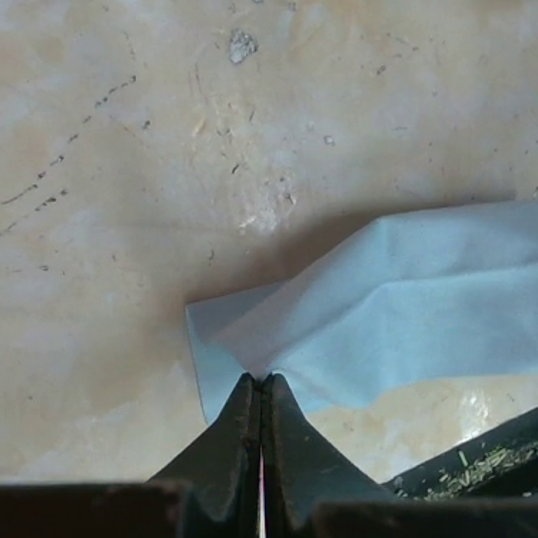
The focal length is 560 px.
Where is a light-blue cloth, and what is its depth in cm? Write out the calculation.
Position in the image: (464, 291)
Edges: (381, 217), (415, 381)
Apparent size = sqrt((415 - 381)^2 + (381 - 217)^2) = 167 px
True size ≈ 5.5 cm
Depth = focal length * true size / apparent size = 560 * 5.5 / 167 = 18.4 cm
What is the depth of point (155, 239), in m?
0.16
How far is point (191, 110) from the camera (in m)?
0.16
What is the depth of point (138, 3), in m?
0.15
